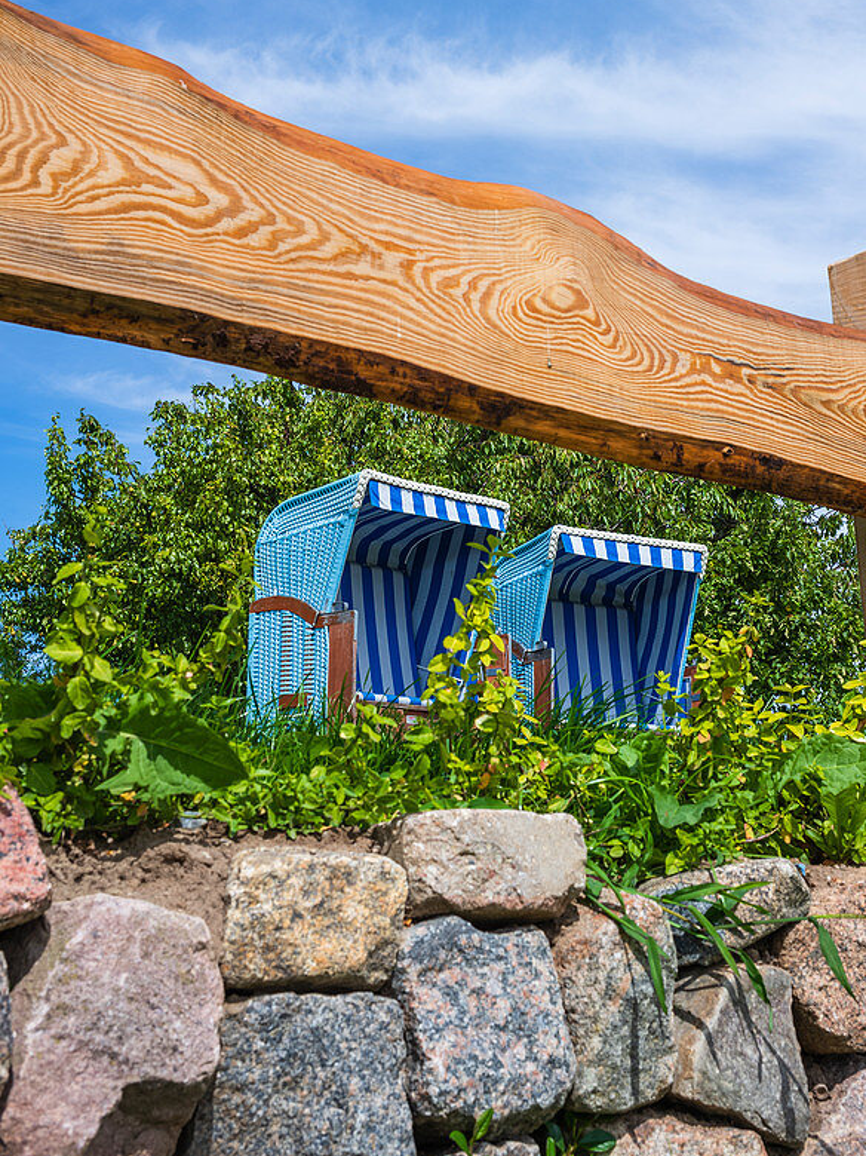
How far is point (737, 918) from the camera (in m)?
2.77
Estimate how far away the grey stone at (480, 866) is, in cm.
240.2
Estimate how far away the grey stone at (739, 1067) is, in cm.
265.2
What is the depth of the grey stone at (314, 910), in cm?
219.7
